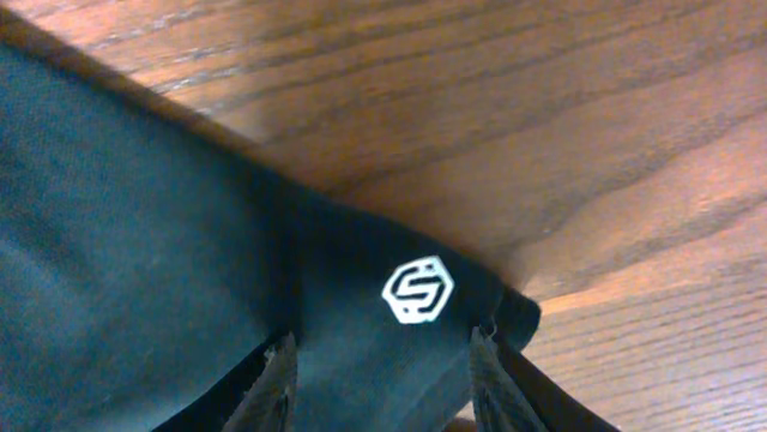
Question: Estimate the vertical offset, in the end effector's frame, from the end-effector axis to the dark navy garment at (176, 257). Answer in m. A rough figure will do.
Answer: 0.02 up

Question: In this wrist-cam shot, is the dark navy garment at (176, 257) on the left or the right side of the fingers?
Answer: left

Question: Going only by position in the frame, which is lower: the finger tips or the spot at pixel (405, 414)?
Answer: the spot at pixel (405, 414)

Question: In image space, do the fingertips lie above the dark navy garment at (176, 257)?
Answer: no

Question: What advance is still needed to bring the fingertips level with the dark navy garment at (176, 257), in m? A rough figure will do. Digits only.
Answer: 0.01

